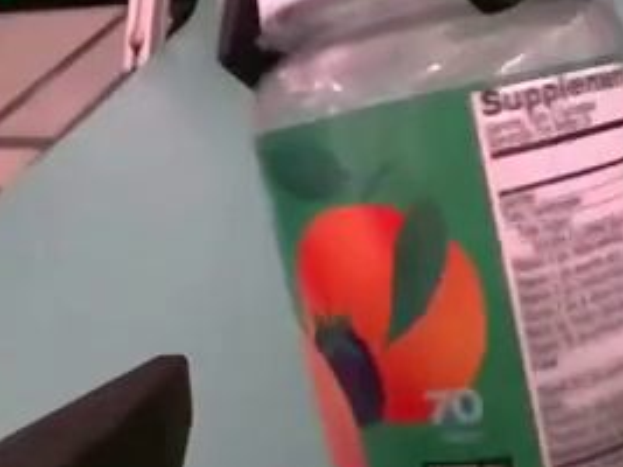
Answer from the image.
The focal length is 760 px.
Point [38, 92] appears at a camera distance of 264.9 centimeters.
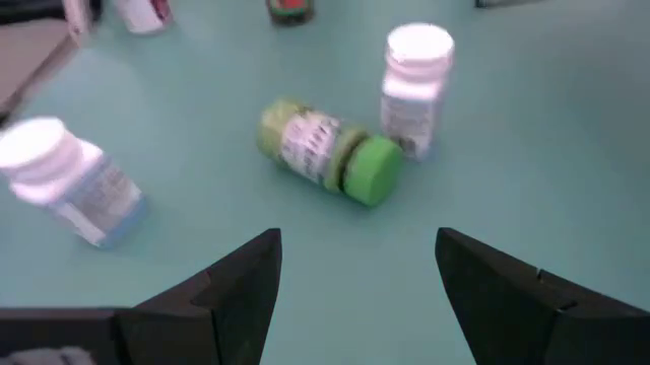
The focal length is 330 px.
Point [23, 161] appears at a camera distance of 17.9 centimeters.
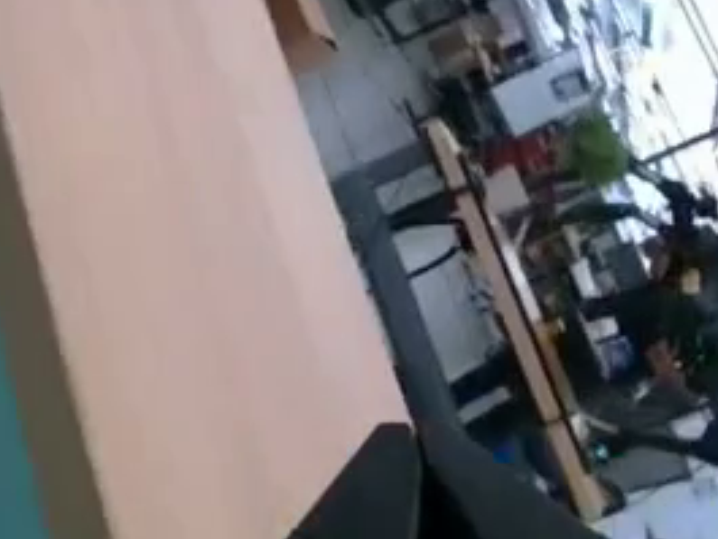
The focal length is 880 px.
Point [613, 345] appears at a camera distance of 264.8 centimeters.
